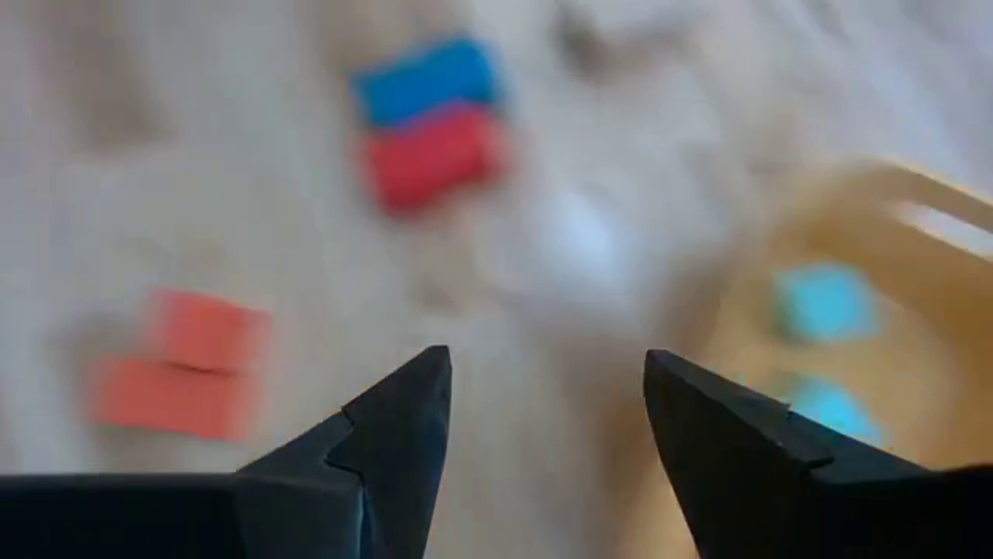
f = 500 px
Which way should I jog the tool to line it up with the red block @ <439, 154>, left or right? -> left
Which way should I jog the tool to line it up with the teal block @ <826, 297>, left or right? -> right
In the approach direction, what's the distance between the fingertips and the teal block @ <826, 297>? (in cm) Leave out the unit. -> 10.0
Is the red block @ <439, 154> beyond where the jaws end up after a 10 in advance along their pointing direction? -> no
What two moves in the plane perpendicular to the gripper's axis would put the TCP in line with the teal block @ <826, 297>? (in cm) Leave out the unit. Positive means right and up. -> 12.6, -2.4
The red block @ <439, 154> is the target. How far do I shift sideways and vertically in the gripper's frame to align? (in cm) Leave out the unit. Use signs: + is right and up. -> -4.0, 3.0
